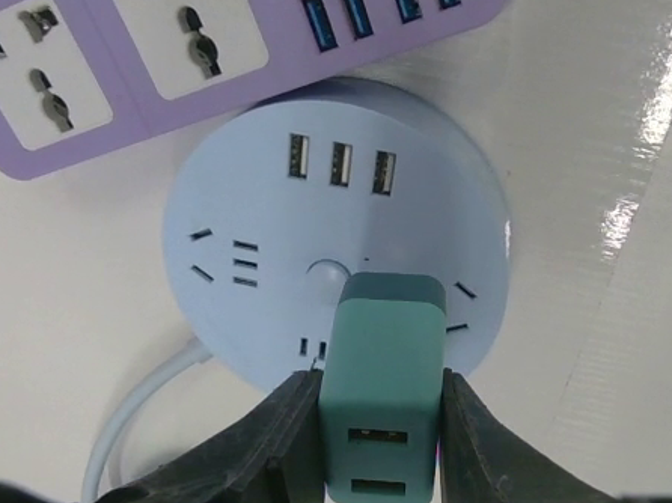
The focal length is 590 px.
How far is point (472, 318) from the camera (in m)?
0.18
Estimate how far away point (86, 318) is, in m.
0.24
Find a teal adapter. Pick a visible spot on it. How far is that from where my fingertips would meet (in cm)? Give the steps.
Where the fingertips would meet: pixel (381, 378), depth ≈ 15.0 cm
Teal adapter: pixel (381, 390), depth ≈ 12.4 cm
Ahead = object depth − fingertip depth = 12.4 − 15.0 = -2.6 cm
Right of the fingertips ≈ 0.1 cm
Down from the fingertips ≈ 0.0 cm
Distance = √(ahead² + right² + down²) = √((-2.6)² + 0.1² + 0.0²) = 2.6 cm
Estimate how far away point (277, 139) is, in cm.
16.0
